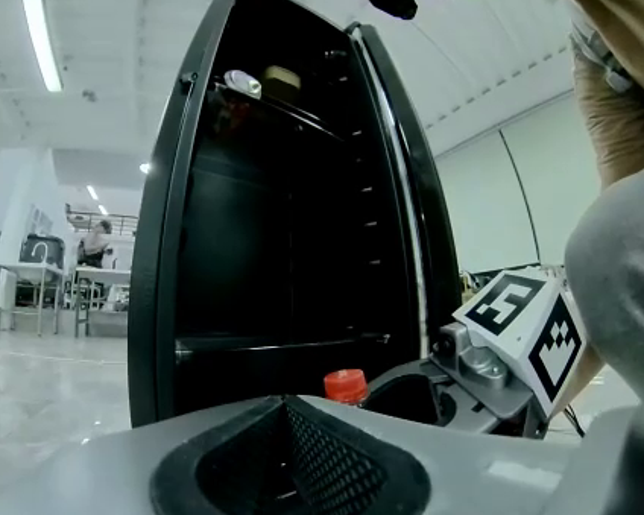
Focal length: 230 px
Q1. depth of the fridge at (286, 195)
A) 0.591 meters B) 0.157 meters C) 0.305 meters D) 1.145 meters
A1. A

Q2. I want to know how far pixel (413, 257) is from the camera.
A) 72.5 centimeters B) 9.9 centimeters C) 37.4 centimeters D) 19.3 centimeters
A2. C

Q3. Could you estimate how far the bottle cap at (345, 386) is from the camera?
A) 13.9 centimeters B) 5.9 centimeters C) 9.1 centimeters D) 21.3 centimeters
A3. A

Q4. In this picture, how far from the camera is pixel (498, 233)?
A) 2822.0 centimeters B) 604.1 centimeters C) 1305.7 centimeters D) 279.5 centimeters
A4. D

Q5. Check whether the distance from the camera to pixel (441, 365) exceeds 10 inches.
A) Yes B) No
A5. B

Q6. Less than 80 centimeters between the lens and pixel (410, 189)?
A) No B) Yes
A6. B

